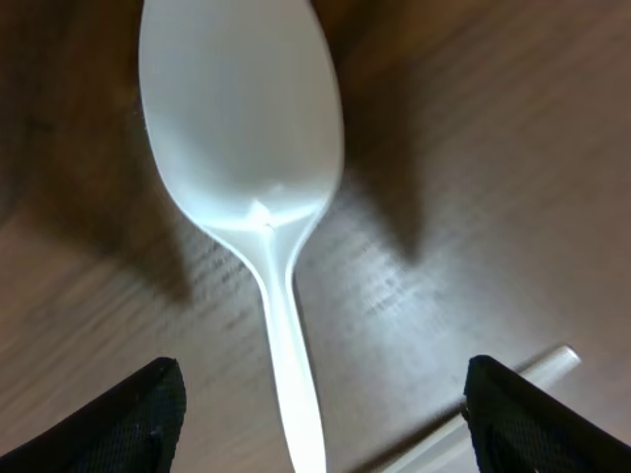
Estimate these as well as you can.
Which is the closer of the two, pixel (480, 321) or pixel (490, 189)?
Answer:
pixel (490, 189)
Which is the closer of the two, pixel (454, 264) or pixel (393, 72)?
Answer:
pixel (393, 72)
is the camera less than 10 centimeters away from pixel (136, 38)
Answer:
yes
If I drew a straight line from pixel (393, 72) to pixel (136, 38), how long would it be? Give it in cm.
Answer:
5 centimeters
